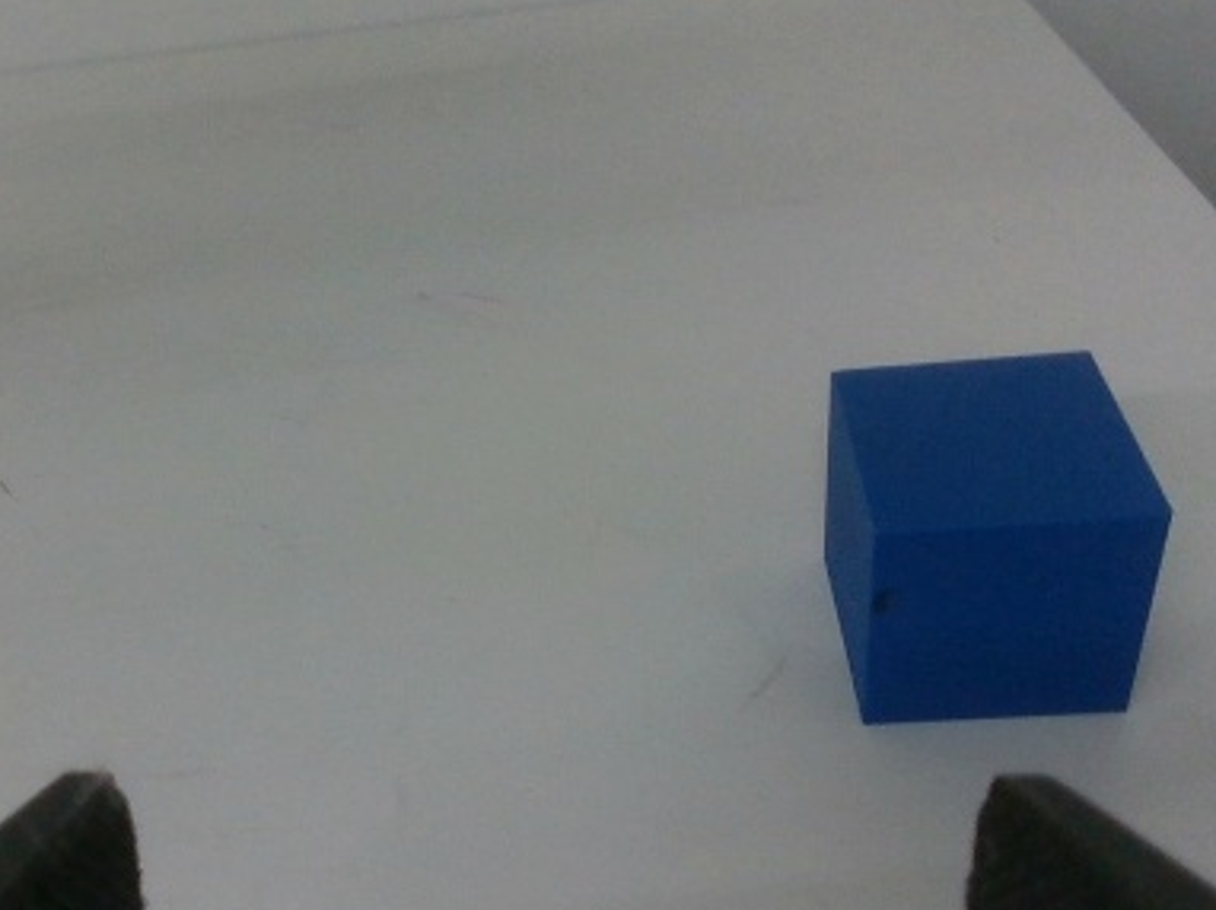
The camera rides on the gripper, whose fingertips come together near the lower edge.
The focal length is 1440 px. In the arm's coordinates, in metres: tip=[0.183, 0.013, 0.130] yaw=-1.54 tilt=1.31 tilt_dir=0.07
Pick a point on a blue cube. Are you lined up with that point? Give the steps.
Blue cube: at (997, 536)
Spot straight below the gripper: below the image
Offset right in the image ≈ 0.076 m
Offset up in the image ≈ 0.126 m
Image right, in the arm's axes = (cos(yaw), sin(yaw)) = (cos(-1.54), sin(-1.54)) = (0.031, -1.000)
Image up, in the arm's axes = (-sin(yaw), cos(yaw)) = (1.000, 0.031)
Move = offset right × image right + offset up × image up = 0.076 × (0.031, -1.000) + 0.126 × (1.000, 0.031) = (0.128, -0.072) m
New position = tip + move = (0.183, 0.013) + (0.128, -0.072) = (0.311, -0.059) m
Length of the move = √(0.128² + (-0.072)²) = 0.147 m
Lined up (within 0.02 m)? 0.147 ≥ 0.02, so no
